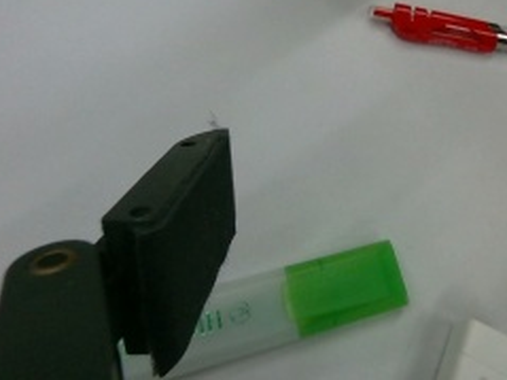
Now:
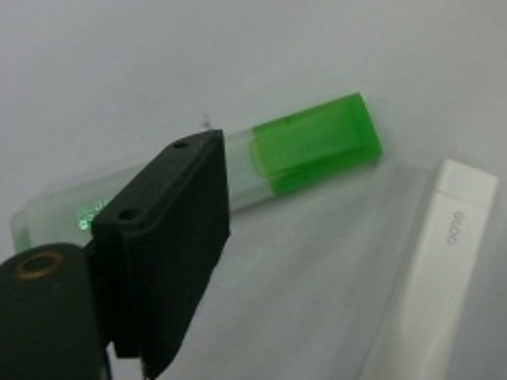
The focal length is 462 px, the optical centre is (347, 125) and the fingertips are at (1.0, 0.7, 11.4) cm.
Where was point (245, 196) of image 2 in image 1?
[273, 338]
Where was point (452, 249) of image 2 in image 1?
out of view
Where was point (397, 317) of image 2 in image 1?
out of view
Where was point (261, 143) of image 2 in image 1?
[293, 284]
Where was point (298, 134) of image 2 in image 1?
[329, 278]
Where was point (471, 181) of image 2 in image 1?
[496, 347]
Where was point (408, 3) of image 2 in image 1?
[436, 151]
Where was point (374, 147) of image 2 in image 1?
[400, 296]
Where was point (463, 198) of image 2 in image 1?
[488, 364]
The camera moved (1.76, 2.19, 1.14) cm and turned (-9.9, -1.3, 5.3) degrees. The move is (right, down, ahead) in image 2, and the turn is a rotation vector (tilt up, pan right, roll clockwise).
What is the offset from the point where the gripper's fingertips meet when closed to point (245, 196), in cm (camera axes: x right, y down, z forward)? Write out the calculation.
In image 1: (273, 338)
Lens distortion: small
With the camera's turn undone = (273, 338) rotated by (9.9, 1.3, -5.3) degrees = (303, 252)
Parallax in x = 303 − 245 = 58 px
Pixels from centre = 303 − 347 = -44 px
Depth = (focal length × move right − pixels from centre × move ahead) ÷ parallax = (462 × 1.76 − (-44) × 1.14) ÷ 58 = (813.12 − (-50.16)) ÷ 58 = 863.28 ÷ 58 = 14.9 cm
Right of the camera = (x − centre x) × depth ÷ focal length = (245 − 347) × 14.9 ÷ 462 = -3.3 cm
Down from the camera = (y − centre y) × depth ÷ focal length = (196 − 125) × 14.9 ÷ 462 = 2.3 cm
Offset = (right, down, depth) − fingertips = (-3.3, 2.3, 14.9) − (1.0, 0.7, 11.4) = (-4.3, 1.6, 3.5) cm
Would the fingertips close on that exact spot? no
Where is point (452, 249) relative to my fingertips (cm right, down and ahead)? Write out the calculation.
In image 1: out of view, so can't triangulate
Estimated depth ≈ 14.0 cm
Right of the camera = (x − centre x) × depth ÷ focal length = (452 − 347) × 14.0 ÷ 462 = 3.2 cm
Down from the camera = (y − centre y) × depth ÷ focal length = (249 − 125) × 14.0 ÷ 462 = 3.8 cm
Offset = (right, down, depth) − fingertips = (3.2, 3.8, 14.0) − (1.0, 0.7, 11.4) = (2.2, 3.1, 2.6) cm
Would the fingertips close on that exact spot? no
